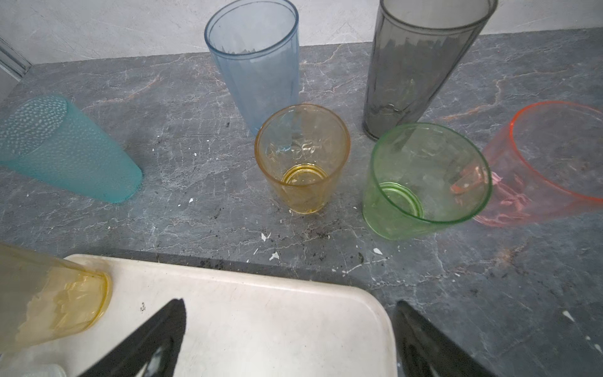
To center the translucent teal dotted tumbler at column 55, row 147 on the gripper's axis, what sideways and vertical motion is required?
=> left 22.1 cm, then up 3.3 cm
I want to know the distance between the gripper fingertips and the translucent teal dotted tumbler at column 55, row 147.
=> 25.7 cm
